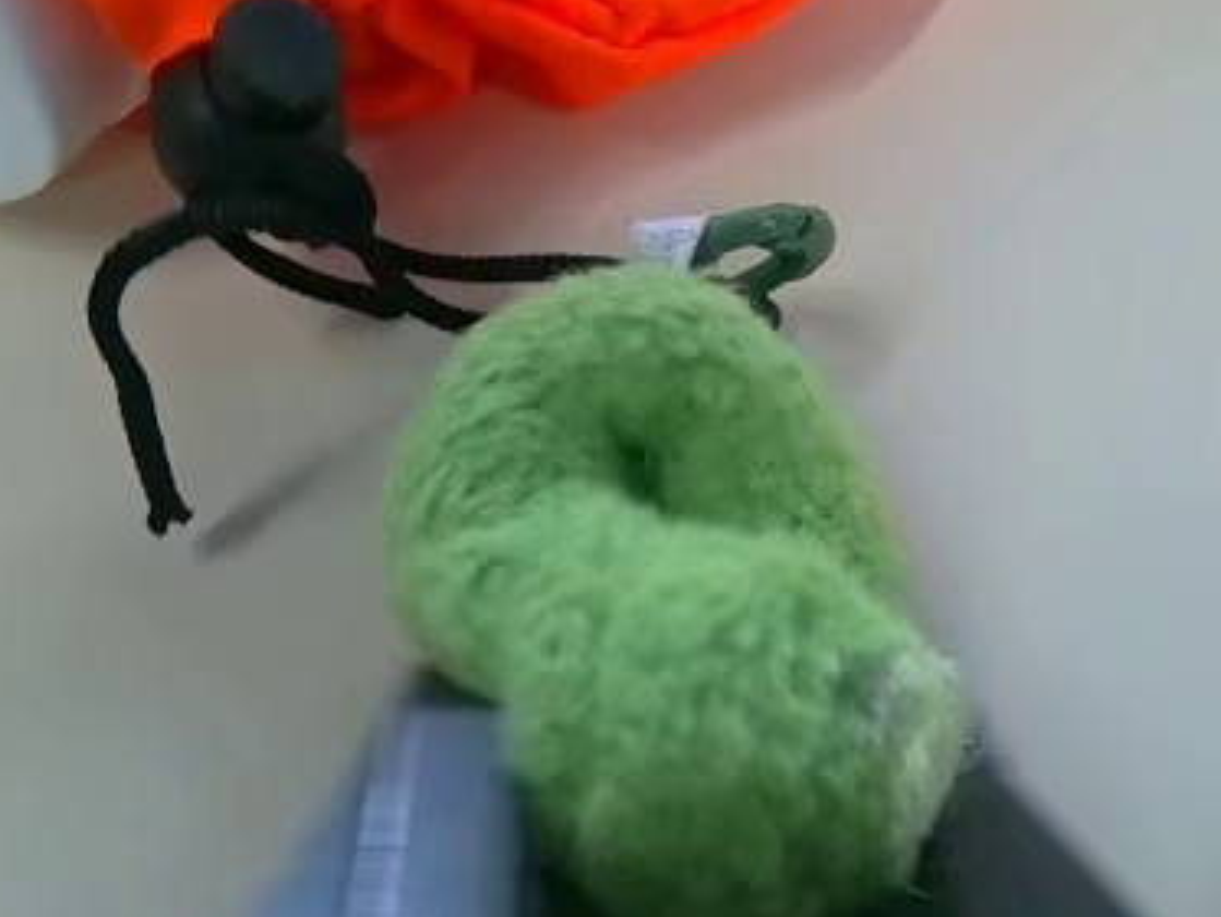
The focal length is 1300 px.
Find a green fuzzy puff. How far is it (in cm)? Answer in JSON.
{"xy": [646, 551], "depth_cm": 7.7}
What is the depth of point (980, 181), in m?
0.130
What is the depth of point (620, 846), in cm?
6.9
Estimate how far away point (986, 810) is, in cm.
7.2
